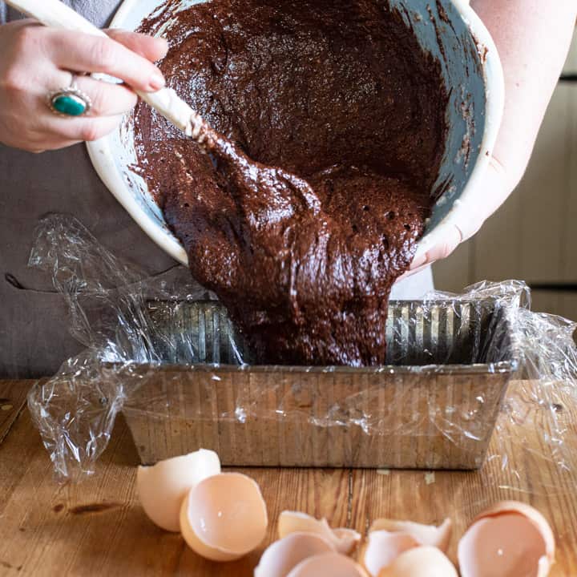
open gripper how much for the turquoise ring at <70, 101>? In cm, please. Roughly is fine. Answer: 2 centimeters
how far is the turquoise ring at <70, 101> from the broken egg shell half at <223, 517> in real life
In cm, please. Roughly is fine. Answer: 22 centimeters
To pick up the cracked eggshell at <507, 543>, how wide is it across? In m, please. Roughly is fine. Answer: 0.05 meters
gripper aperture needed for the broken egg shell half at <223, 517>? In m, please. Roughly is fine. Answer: 0.04 meters
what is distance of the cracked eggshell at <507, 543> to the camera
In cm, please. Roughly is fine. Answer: 63 centimeters
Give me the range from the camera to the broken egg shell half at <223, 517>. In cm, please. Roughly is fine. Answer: 66 centimeters
